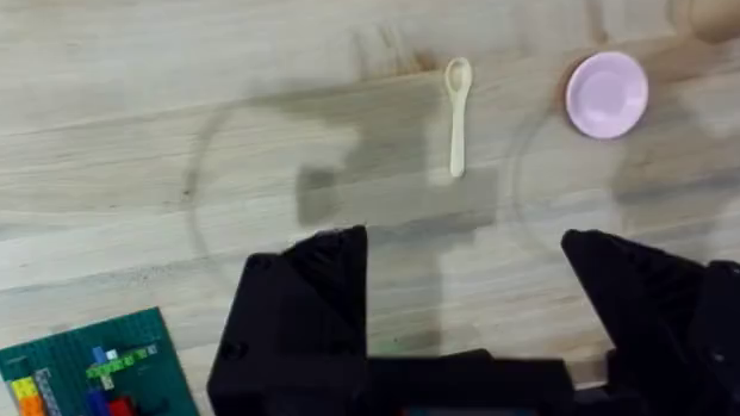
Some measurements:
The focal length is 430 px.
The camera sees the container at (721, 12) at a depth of 40.6 cm.
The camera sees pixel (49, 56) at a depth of 36.8 cm.
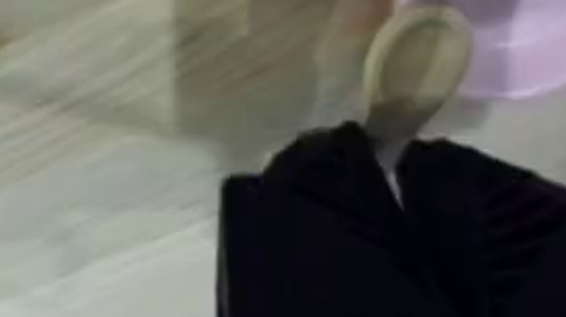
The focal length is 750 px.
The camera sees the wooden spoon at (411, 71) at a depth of 19.5 cm.
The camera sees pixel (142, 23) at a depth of 22.9 cm.
